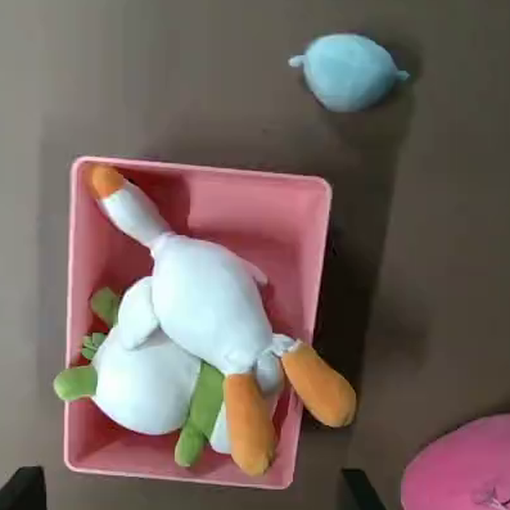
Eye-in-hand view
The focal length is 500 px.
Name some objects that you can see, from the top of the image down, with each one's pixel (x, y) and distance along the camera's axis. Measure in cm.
1. light blue plush toy: [346, 72]; 47.8 cm
2. pink plastic bin: [278, 222]; 56.4 cm
3. white orange plush duck: [204, 297]; 46.6 cm
4. white green plush toy: [156, 387]; 49.2 cm

